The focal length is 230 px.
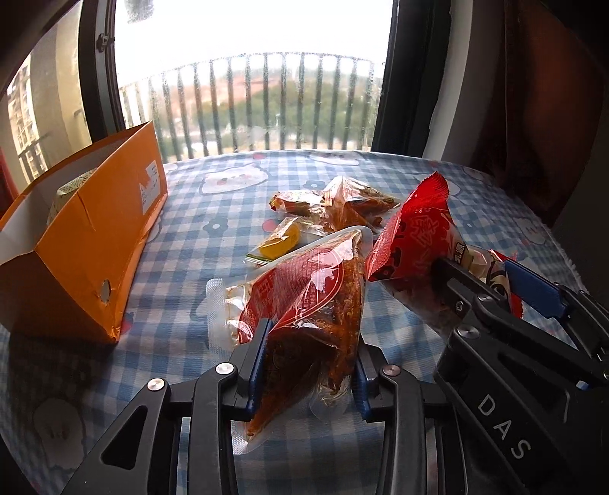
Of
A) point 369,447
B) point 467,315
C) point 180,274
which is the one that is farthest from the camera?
point 180,274

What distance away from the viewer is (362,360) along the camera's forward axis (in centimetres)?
8.4

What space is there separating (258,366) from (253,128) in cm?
61.8

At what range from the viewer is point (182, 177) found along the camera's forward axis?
32.5 centimetres

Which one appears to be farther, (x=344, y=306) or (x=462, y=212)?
(x=462, y=212)

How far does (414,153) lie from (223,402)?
662 millimetres

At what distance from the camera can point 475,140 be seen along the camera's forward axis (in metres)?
0.414

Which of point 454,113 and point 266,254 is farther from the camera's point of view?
point 454,113

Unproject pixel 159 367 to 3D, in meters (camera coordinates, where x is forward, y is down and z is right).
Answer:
(0.140, 0.077, -0.113)

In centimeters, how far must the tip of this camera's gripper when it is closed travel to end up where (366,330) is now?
6.6

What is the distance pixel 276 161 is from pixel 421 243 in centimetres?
31.8

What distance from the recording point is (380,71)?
42.2 centimetres

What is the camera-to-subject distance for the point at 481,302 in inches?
2.75

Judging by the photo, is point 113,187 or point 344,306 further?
point 113,187

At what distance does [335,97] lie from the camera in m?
0.485

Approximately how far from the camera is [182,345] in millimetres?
155

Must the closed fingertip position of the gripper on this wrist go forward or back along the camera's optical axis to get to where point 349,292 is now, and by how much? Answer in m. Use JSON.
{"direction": "back", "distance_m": 0.033}

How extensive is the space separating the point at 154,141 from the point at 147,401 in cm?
29.5

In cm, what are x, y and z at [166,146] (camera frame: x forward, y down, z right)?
(51.7, -34.2, -40.3)

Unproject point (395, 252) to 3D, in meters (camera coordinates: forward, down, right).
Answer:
(0.108, -0.007, 0.042)

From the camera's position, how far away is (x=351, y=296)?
0.317ft

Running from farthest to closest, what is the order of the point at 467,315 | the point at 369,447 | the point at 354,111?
the point at 354,111, the point at 369,447, the point at 467,315

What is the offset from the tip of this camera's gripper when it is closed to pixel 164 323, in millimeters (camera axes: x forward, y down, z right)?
(35, 13, -119)

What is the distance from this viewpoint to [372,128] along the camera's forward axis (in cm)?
55.4

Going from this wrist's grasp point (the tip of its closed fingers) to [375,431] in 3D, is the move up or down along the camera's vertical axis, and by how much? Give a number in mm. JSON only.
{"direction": "down", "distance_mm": 75}

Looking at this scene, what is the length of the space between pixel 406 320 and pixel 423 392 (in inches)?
4.80

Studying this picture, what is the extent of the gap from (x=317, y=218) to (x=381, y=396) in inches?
7.89
